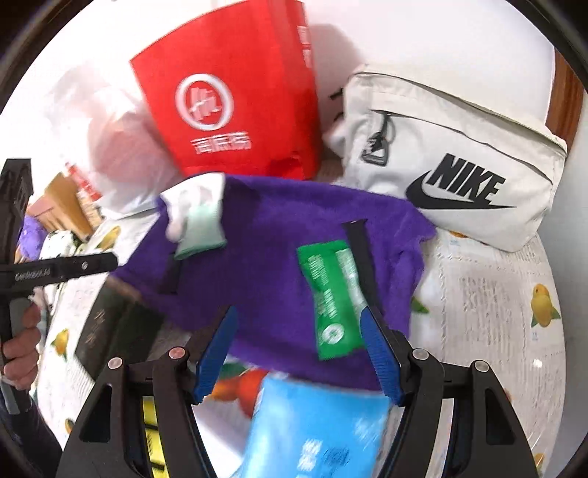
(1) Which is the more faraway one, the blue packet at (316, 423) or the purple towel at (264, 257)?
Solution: My answer is the purple towel.
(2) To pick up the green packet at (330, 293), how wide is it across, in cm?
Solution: roughly 4.7 cm
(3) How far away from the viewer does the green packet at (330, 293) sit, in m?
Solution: Approximately 0.216 m.
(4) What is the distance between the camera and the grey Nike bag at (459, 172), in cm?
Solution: 18.8 cm, roughly.
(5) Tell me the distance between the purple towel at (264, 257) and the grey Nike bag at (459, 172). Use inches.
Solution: Around 9.5 in, point to point.
